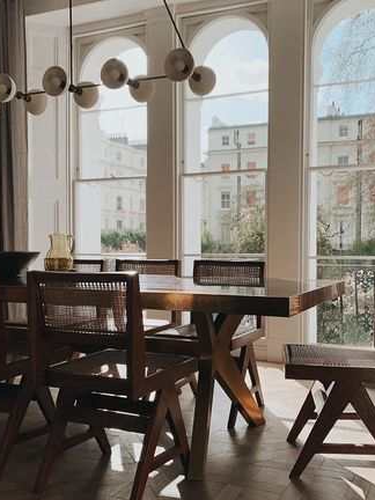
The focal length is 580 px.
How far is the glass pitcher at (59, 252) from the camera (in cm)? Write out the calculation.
Endpoints: (59, 233), (59, 271)
Actual span ≈ 20.0 cm
Apparent span = 271 − 233 = 38 px
Distance from the camera = focal length × actual span ÷ apparent span = 580 × 20.0 ÷ 38 = 305.3 cm
